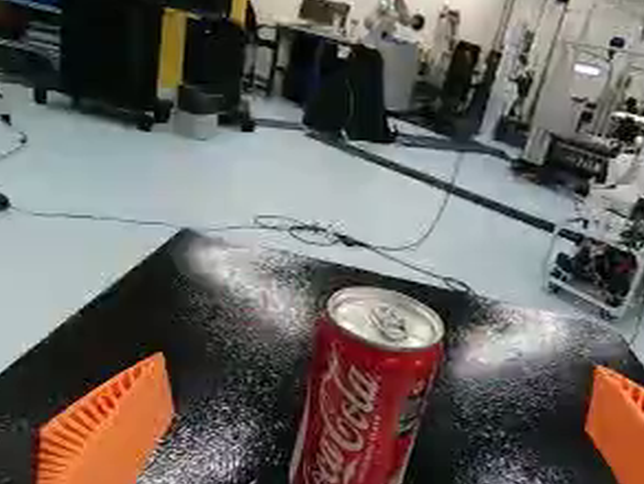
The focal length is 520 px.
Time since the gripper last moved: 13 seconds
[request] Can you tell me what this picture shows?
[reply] A red Coca-Cola can stands on a black speckled surface between two orange gripper fingers, with a pale floor, cables and lab-like equipment in the background.
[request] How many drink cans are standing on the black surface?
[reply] One
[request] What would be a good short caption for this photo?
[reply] Soda can between orange gripper fingers
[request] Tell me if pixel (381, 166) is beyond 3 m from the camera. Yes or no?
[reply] yes
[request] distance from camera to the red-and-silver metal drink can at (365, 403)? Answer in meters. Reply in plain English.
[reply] The red-and-silver metal drink can at (365, 403) lies at roughly 0.26 m from the camera.
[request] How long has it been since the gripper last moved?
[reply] 13 seconds
